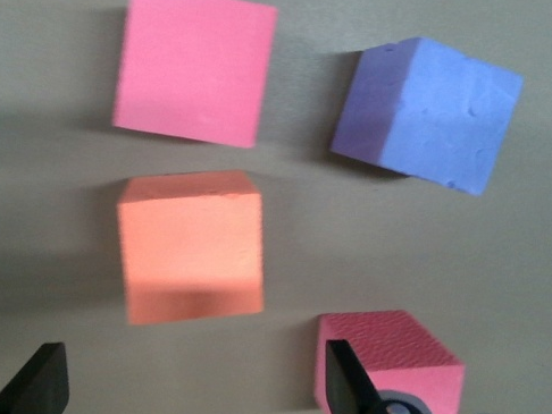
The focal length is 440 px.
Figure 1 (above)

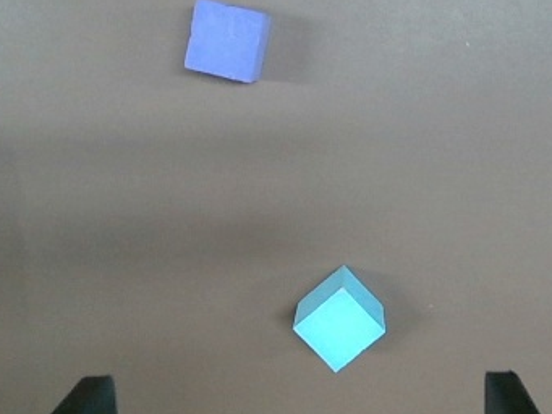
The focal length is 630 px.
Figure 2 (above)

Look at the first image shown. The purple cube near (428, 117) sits 199 mm from the camera.
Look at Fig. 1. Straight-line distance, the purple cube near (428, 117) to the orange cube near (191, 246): 122 mm.
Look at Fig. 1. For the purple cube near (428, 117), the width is 80 mm.
